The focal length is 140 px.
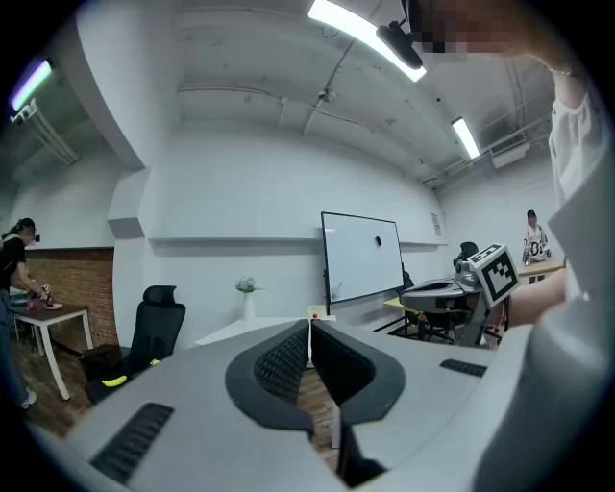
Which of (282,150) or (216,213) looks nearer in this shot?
(216,213)

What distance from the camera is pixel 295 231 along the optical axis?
4.729ft

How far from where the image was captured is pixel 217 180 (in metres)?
1.25

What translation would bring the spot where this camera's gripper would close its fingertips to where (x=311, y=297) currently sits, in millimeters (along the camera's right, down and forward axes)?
(64, 486, 1426)

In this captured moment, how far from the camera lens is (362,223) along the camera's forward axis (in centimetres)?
159.1

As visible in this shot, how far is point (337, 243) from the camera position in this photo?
55.50 inches

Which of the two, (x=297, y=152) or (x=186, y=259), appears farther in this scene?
(x=297, y=152)

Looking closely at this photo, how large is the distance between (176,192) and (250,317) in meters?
1.36

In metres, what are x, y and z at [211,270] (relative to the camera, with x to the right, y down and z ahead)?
(-0.881, 0.211, 1.225)

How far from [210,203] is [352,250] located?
146.8cm

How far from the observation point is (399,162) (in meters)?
2.43

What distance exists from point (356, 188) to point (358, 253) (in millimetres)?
1003

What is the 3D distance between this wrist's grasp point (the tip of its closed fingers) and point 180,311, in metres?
1.25

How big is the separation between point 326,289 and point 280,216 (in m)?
0.84

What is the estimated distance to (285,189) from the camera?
1.50 m

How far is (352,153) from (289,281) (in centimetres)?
218.8

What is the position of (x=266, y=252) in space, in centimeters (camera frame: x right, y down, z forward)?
(-39.4, 4.1, 144.9)

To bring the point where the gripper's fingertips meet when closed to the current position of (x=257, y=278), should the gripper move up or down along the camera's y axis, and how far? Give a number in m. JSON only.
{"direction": "down", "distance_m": 0.242}

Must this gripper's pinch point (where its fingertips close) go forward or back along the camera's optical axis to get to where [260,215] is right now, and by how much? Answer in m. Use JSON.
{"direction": "forward", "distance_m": 1.235}

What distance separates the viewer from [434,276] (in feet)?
8.28

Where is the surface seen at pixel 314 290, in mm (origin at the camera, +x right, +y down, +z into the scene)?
(104, 471, 1562)

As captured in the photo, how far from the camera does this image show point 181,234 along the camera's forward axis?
1.05 meters

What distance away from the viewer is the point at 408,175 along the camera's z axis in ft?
8.84

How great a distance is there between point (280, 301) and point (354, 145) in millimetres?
2598

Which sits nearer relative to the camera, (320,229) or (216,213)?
(216,213)
